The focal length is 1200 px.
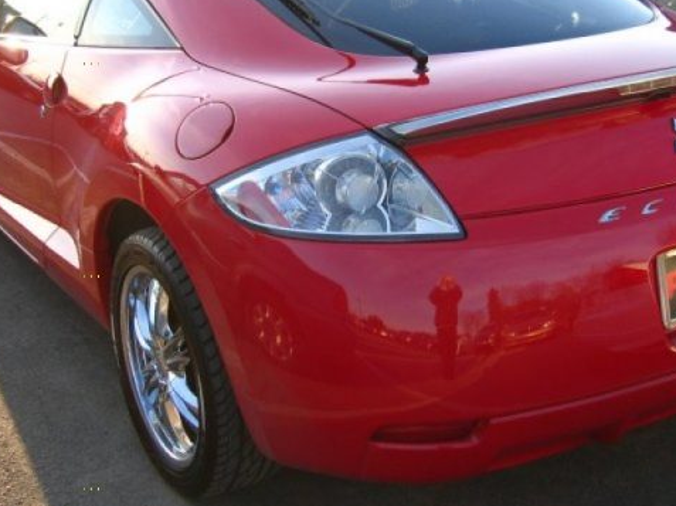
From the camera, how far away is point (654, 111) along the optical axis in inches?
114

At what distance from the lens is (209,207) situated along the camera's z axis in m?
2.87

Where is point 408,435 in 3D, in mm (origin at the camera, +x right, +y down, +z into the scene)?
(160, 411, 2713)

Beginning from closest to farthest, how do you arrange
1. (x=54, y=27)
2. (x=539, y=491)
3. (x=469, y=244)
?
(x=469, y=244) → (x=539, y=491) → (x=54, y=27)

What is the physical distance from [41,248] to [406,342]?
1.89 meters

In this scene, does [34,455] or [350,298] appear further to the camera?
[34,455]

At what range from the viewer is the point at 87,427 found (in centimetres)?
381

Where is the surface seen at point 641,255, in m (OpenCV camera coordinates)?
(0.68, 0.01, 2.69)

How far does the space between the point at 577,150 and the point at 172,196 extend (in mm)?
1002

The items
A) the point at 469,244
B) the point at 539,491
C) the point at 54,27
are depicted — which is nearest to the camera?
the point at 469,244

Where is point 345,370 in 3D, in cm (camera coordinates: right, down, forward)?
(2, 26, 265)

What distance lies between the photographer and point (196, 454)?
319cm

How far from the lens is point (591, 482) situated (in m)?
3.32

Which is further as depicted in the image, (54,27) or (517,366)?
(54,27)

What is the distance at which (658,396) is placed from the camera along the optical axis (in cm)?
279

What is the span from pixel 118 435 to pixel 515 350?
1.59m

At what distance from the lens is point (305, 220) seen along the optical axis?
8.91 ft

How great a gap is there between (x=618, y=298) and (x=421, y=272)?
459 mm

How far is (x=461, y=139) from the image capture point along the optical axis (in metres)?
2.75

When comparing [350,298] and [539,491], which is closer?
[350,298]

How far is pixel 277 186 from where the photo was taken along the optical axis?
2.77 m

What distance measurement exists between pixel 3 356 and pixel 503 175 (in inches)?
91.6

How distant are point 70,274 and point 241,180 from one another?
4.02 feet
